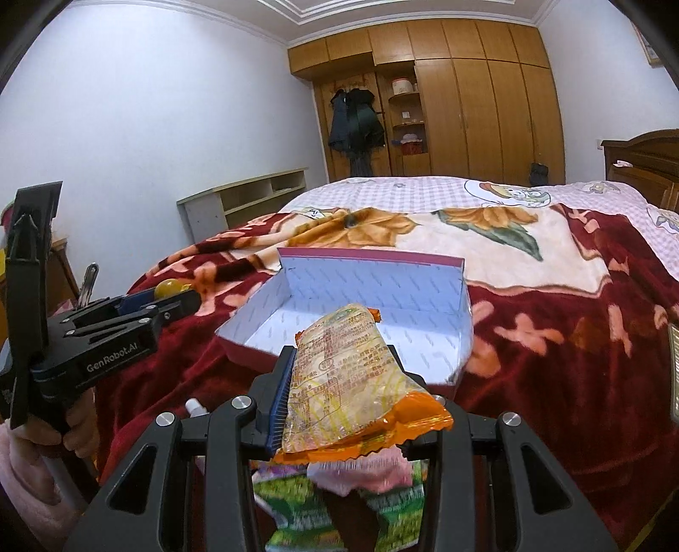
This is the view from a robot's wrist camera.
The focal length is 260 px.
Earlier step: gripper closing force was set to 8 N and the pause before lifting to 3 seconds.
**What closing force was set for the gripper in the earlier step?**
8 N

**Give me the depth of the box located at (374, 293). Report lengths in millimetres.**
~364 mm

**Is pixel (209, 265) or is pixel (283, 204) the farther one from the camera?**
pixel (283, 204)

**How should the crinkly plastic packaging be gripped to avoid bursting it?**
Gently, without squeezing hard

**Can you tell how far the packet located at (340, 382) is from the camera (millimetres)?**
~82 mm

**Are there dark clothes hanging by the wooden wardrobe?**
Yes, there are

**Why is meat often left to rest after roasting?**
So it keeps its juices

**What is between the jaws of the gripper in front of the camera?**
A see-through packet with orange ends

